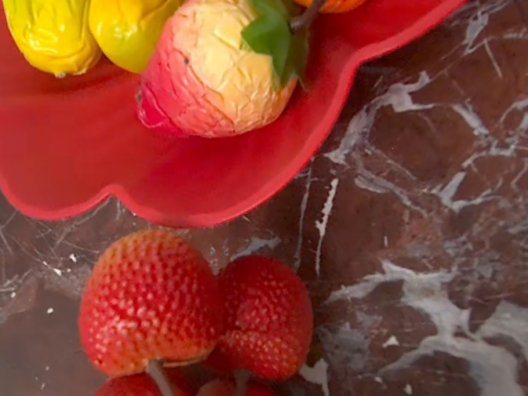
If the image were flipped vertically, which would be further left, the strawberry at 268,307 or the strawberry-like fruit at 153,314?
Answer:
The strawberry-like fruit.
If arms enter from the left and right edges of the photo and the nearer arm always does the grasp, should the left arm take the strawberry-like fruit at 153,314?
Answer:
Yes.
